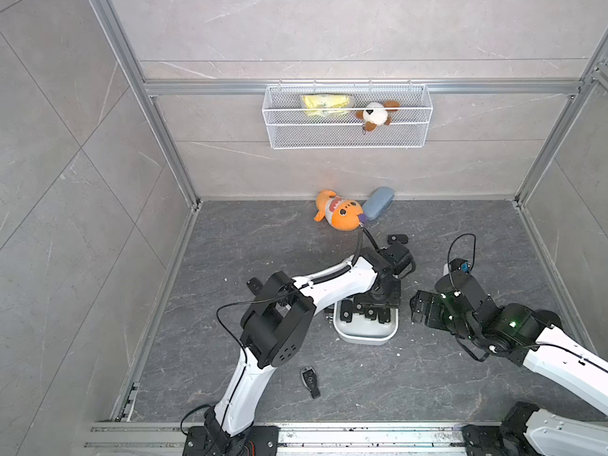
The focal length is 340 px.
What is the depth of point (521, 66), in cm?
91.5
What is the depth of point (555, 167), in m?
1.102
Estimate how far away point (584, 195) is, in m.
1.000
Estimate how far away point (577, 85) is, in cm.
93.5
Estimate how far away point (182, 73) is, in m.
0.922
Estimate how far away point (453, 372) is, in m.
0.851
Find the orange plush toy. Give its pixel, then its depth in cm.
(345, 214), 107.2 cm
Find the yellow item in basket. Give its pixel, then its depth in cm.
(313, 105), 85.5 cm
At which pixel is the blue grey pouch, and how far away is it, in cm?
(379, 198), 120.1 cm
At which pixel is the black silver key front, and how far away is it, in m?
(309, 376), 0.834 m
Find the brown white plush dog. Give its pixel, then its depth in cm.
(375, 114), 87.2 cm
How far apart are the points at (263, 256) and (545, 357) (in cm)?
80.0
